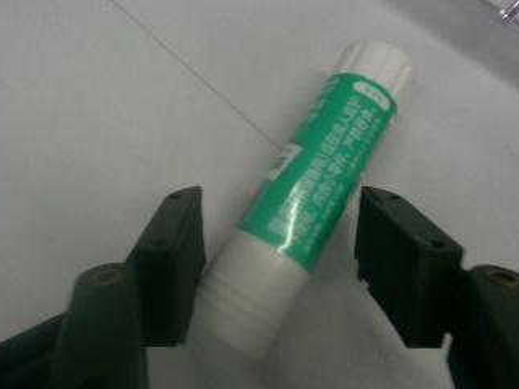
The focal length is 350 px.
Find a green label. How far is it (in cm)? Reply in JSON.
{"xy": [294, 213], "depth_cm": 9.1}
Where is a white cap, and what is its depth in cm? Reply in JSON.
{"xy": [253, 279], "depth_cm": 8.7}
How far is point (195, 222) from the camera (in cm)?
8.4
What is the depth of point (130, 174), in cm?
12.3
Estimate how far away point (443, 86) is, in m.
0.13
